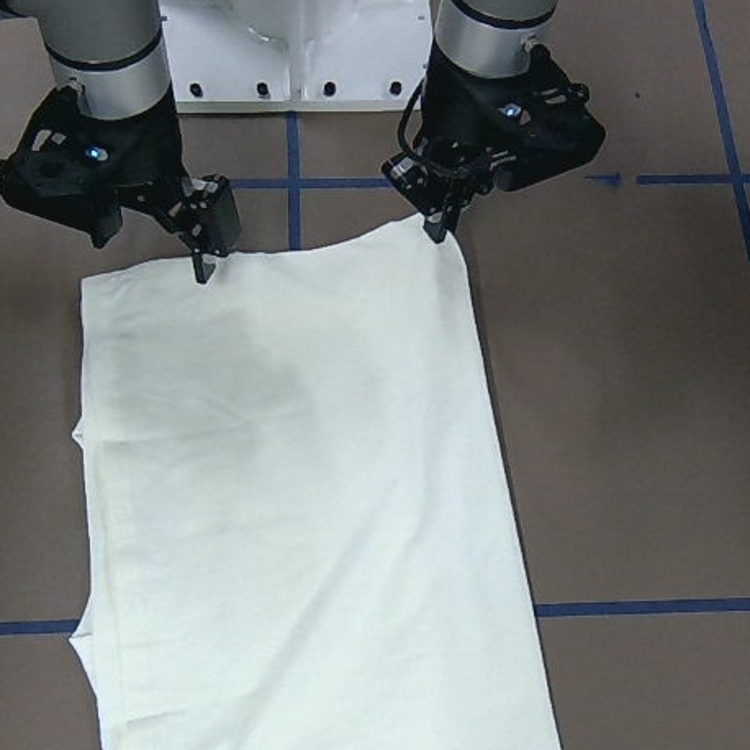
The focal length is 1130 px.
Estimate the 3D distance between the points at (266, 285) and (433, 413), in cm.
17.7
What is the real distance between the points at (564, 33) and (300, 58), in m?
0.267
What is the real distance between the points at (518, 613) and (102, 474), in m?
0.329
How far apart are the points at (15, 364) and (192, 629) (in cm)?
27.5
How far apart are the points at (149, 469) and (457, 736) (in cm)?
31.2
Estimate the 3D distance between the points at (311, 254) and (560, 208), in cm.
23.3
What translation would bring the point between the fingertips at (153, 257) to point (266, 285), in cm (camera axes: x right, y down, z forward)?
8.7, 1.7, 2.9
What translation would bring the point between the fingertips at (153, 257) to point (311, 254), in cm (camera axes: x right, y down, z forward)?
12.4, -1.2, 4.7
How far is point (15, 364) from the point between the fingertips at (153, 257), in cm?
14.3
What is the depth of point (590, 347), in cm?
94.3
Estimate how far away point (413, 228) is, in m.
0.938
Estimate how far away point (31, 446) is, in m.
0.884
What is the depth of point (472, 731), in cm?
78.7
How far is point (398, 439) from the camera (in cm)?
88.3
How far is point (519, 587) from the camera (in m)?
0.836
